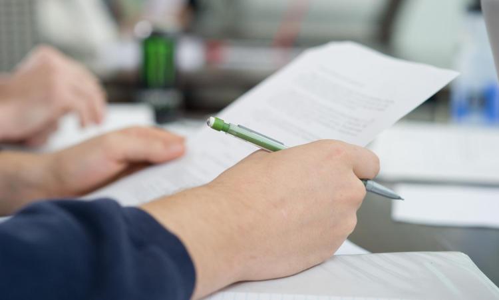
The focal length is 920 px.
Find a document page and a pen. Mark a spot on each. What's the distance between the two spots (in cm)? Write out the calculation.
Document page: at (297, 114), depth ~ 65.7 cm
Pen: at (281, 146), depth ~ 58.6 cm
Offset across the image ~ 2.7 cm
Depth offset = 65.7 - 58.6 = 7.1 cm
Distance = sqrt(offset across the image**2 + depth offset**2) = sqrt(2.7**2 + 7.1**2) = 7.6 cm
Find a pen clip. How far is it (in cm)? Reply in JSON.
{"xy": [260, 135], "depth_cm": 58.8}
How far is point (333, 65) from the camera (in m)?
0.692
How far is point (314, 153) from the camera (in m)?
0.555
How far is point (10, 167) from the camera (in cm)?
76.7
